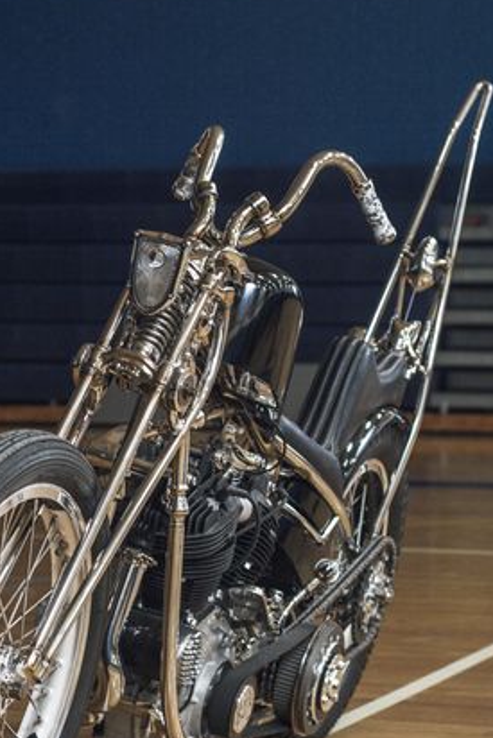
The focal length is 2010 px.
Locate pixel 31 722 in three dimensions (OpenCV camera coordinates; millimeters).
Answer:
(-295, 485, 2741)

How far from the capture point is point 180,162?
13.9 m

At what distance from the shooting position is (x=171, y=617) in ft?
9.23

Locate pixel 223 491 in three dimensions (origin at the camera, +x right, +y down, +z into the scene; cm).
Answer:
(-4, 19, 316)

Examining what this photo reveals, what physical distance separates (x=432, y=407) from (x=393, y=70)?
2.34 meters

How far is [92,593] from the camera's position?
9.07 ft

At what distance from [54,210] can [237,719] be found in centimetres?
1061

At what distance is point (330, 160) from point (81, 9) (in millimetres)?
10824

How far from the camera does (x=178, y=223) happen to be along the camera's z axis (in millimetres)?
13124

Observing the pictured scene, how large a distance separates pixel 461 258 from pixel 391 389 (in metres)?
9.41

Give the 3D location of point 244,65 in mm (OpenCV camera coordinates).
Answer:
(-13, -2065, 13729)

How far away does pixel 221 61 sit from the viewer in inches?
542

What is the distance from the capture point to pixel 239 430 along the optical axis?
10.3 ft

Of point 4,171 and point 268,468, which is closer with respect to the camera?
point 268,468

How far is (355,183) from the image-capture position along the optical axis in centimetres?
345

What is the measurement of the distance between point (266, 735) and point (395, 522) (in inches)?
30.2

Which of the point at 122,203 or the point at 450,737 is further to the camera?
the point at 122,203

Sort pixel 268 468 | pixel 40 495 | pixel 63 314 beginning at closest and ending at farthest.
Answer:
pixel 40 495 → pixel 268 468 → pixel 63 314

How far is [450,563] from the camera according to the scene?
6.24 m

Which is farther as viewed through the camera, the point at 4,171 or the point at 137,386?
the point at 4,171

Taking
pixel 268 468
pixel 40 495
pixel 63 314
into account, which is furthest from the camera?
pixel 63 314

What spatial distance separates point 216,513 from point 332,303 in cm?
985

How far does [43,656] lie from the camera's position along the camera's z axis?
8.48ft
